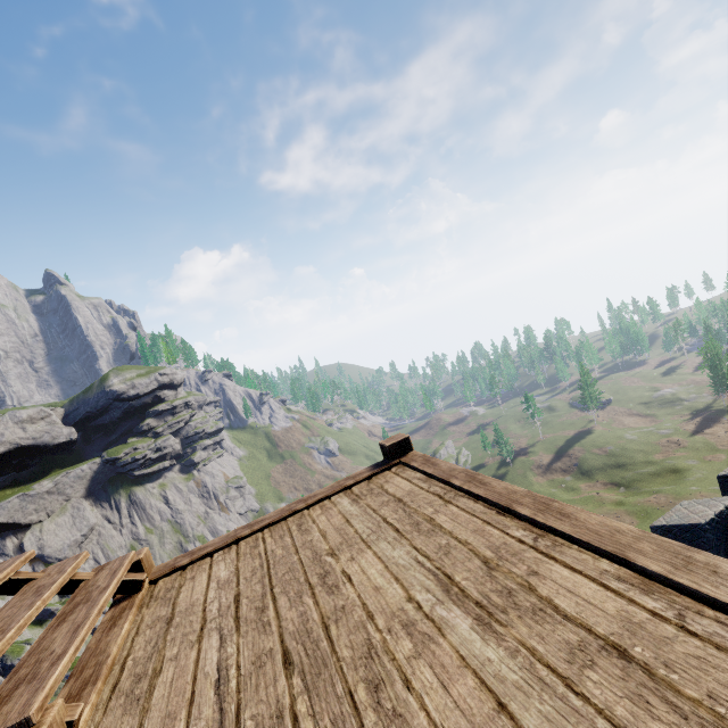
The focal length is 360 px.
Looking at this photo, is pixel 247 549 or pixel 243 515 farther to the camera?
pixel 243 515

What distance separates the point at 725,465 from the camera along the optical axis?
2217 inches

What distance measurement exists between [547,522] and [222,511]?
3357 inches

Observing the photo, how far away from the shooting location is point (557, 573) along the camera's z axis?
6.20ft

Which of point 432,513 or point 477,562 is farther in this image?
point 432,513

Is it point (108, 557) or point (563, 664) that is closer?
point (563, 664)

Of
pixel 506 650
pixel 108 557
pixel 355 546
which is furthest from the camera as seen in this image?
pixel 108 557

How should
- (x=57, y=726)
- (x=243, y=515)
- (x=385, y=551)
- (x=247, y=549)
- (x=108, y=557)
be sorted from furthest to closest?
1. (x=243, y=515)
2. (x=108, y=557)
3. (x=247, y=549)
4. (x=385, y=551)
5. (x=57, y=726)

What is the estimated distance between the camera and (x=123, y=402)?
237 feet

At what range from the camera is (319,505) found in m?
3.85

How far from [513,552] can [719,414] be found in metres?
98.4

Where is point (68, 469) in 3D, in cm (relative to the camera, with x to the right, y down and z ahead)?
(-5251, 1872, 6475)

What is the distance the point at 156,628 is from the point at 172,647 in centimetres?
39

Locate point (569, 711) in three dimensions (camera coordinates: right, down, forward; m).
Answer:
(0.72, 1.22, 1.28)

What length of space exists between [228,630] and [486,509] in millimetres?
1928

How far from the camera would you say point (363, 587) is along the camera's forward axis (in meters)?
2.30

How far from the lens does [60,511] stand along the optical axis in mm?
61875

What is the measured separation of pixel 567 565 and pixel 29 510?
82.3 m

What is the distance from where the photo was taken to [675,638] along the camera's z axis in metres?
1.39

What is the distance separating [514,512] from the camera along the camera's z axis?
247 cm

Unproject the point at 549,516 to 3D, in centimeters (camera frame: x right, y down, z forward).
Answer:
(117, 96, 228)

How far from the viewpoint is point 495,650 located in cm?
159

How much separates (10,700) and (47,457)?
287 feet
